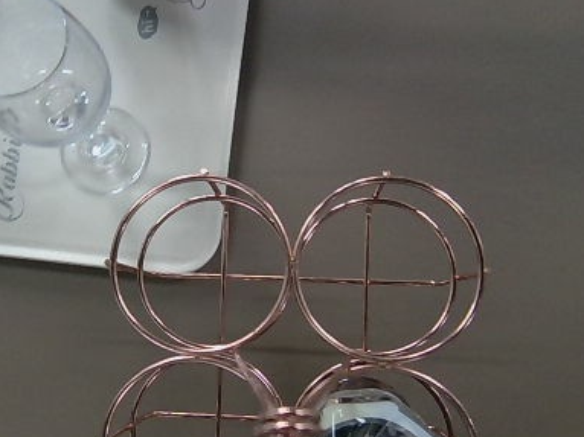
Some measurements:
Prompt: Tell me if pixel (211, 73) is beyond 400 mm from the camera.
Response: yes

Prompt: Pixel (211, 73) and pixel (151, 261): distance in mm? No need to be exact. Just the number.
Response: 154

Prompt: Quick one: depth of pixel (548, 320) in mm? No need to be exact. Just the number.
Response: 528

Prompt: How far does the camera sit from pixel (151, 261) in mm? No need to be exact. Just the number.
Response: 529

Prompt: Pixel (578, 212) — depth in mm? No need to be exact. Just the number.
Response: 543

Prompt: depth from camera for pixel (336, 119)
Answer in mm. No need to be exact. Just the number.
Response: 554

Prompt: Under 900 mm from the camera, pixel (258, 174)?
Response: yes

